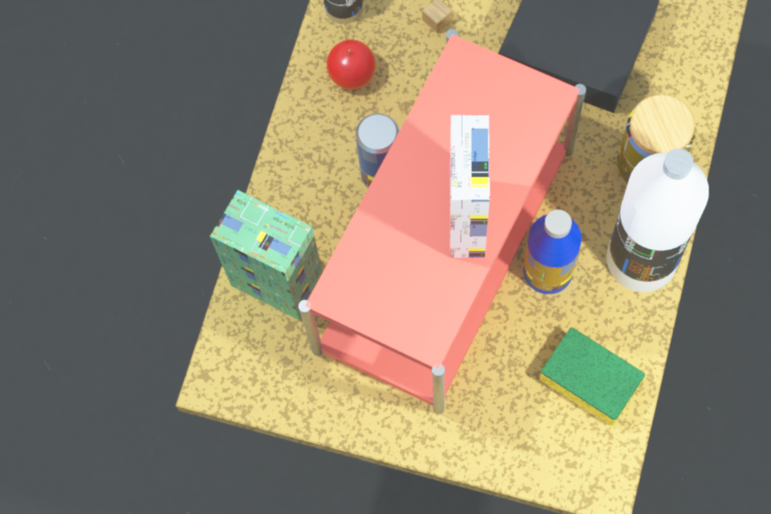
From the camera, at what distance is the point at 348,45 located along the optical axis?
192.3 centimetres

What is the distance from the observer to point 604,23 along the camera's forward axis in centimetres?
192.8

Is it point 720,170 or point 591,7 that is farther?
point 720,170

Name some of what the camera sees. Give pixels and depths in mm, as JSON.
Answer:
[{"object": "jar", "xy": [654, 131], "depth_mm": 1792}, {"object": "block", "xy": [437, 15], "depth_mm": 1965}]

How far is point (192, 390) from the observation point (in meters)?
1.838

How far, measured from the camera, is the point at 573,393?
5.861 ft

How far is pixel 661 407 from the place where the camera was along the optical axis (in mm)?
2503

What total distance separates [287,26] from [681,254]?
1201mm

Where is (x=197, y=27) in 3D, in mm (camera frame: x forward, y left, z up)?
(2771, 348, 424)

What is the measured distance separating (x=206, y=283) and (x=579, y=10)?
946mm

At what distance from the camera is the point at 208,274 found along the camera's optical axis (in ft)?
8.563

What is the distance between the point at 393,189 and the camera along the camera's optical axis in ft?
5.640

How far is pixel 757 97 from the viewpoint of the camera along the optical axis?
268.3cm

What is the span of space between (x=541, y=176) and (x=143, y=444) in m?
0.959

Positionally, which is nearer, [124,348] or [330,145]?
[330,145]

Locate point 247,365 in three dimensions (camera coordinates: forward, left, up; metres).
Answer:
(1.847, 0.170, -0.133)

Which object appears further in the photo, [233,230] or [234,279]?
[234,279]

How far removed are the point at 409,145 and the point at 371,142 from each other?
2.87 inches
